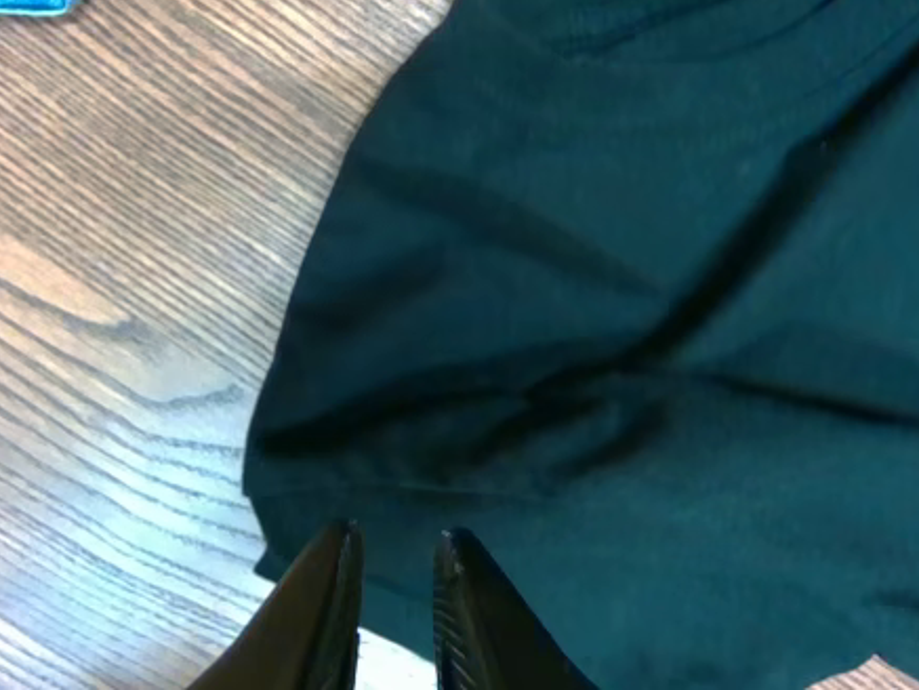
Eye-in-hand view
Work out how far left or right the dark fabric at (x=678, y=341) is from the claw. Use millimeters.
right by 83 mm
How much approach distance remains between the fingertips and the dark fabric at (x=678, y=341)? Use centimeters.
about 10.9 cm
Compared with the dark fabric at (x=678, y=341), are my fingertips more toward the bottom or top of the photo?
bottom
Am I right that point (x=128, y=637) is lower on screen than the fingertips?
yes
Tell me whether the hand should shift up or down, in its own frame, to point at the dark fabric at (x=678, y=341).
down
